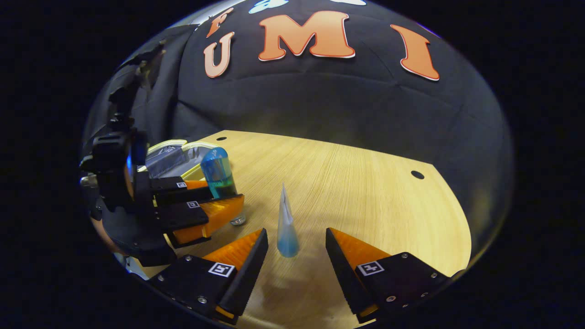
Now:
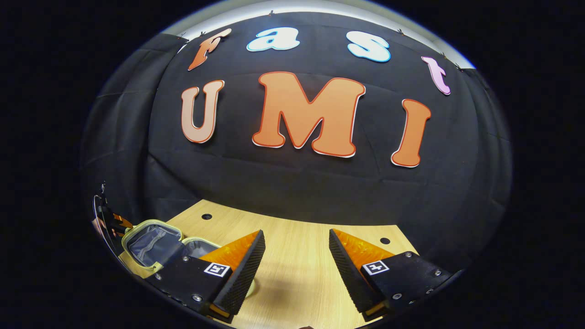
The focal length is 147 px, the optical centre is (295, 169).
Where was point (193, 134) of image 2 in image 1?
[213, 71]
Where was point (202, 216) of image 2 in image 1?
[217, 139]
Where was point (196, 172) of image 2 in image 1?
[217, 103]
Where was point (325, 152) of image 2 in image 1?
[323, 54]
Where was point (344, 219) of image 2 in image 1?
[365, 140]
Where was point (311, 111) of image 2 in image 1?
[304, 30]
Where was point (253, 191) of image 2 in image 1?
[265, 107]
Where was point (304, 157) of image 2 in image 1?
[306, 62]
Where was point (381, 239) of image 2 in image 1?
[412, 172]
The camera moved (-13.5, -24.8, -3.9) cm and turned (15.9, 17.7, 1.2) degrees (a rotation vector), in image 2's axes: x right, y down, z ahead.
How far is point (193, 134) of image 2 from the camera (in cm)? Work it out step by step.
Match in image 1: (213, 71)
Lens distortion: too large to triangulate
Estimated depth ≈ 54.6 cm
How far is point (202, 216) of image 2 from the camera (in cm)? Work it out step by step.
Match in image 1: (217, 139)
Lens distortion: too large to triangulate
Estimated depth ≈ 58.3 cm
